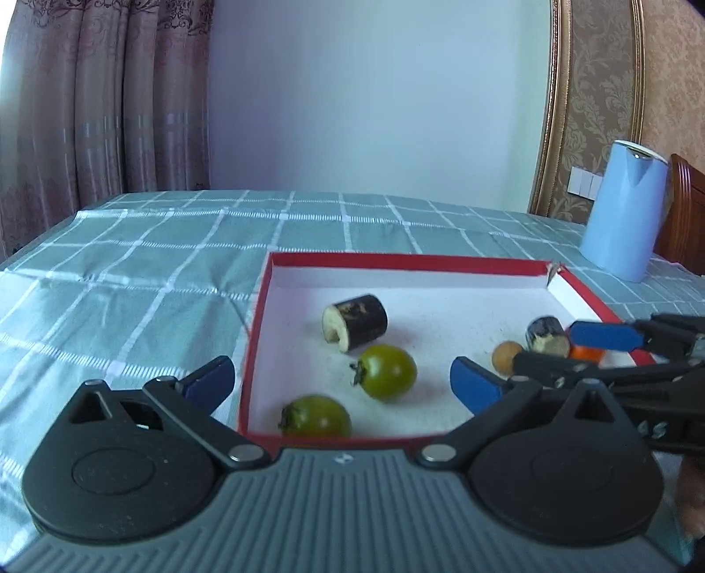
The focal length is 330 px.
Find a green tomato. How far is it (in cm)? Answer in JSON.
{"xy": [387, 373], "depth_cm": 17.9}
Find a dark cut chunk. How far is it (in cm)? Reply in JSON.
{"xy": [354, 322], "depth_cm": 21.4}
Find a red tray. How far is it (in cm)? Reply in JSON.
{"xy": [396, 260], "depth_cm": 30.7}
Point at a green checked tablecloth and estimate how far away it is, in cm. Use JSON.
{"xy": [146, 260], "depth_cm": 32.4}
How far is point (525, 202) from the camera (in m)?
1.029
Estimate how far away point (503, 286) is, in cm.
32.6
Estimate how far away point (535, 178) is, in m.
0.885
